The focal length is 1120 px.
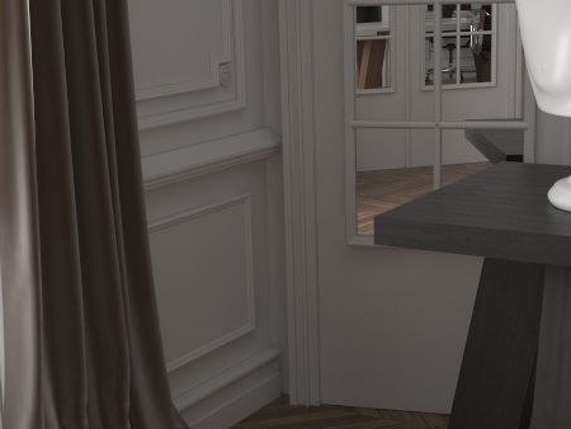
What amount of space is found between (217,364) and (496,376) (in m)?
0.85

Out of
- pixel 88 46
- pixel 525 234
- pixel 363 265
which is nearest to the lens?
pixel 525 234

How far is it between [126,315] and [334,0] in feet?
3.63

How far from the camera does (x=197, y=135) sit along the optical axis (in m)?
2.98

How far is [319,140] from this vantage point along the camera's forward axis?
10.4ft

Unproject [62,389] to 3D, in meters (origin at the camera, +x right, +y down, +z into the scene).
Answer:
(-0.48, 0.37, 2.39)

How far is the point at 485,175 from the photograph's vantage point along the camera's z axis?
2783 millimetres

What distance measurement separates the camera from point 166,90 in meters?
2.83

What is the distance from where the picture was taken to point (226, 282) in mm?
3138

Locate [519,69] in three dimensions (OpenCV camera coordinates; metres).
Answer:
(0.62, -0.38, 2.97)

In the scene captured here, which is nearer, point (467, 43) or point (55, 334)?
point (55, 334)

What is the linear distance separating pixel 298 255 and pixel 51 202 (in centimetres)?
106

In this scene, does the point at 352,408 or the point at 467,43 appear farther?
the point at 352,408

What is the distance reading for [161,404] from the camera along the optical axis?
8.89 ft

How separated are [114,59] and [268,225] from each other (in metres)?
0.97

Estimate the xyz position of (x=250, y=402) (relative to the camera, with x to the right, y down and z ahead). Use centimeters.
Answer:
(-10, 55, 326)

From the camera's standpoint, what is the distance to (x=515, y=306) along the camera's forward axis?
8.50 ft

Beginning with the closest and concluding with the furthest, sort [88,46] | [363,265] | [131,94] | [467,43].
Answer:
[88,46]
[131,94]
[467,43]
[363,265]

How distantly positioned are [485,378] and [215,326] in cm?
81

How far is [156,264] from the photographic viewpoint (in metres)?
2.86

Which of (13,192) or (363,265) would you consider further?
(363,265)

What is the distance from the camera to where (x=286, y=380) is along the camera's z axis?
341 centimetres

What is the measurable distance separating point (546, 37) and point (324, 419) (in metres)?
1.38
